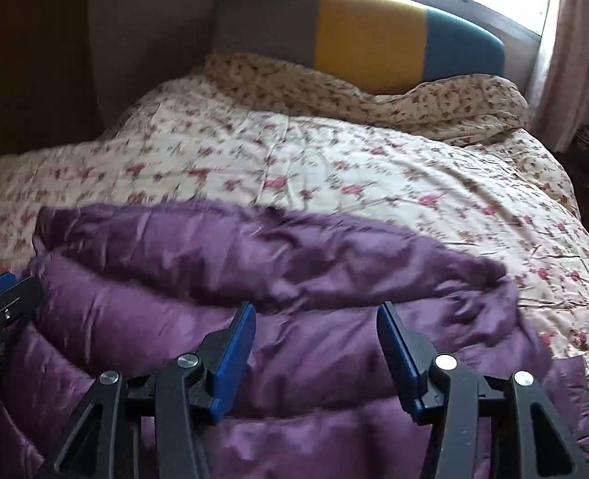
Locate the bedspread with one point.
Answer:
[405,172]

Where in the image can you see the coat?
(314, 412)

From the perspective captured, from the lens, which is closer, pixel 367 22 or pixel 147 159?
pixel 147 159

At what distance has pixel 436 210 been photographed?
31.8 centimetres

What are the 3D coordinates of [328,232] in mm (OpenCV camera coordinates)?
(23, -5, 192)

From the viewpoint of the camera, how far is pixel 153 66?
1.116 metres

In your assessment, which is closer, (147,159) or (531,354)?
(531,354)

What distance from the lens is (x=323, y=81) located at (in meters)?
0.779

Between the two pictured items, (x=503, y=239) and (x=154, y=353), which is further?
(x=503, y=239)

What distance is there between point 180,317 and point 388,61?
3.179 ft

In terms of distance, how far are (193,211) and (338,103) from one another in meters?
0.774

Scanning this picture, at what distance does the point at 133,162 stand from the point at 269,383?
0.369 meters

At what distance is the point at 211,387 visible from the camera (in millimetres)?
67

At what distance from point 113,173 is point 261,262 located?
12.35 inches

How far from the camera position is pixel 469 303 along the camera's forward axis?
0.160m

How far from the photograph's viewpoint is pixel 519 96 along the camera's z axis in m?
0.696

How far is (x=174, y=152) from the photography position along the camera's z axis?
0.375m

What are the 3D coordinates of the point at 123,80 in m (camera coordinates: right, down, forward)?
(-0.989, -0.891, 1.174)

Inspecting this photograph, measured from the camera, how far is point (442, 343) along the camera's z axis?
141 millimetres
